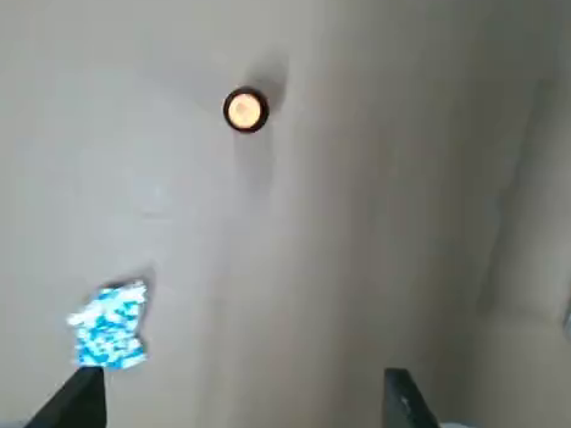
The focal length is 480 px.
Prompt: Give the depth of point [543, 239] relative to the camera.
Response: 23 inches.

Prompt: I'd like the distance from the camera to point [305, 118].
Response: 21 inches.

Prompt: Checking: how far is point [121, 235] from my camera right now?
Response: 22 inches.

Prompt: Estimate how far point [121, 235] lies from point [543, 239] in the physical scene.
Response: 20 inches.

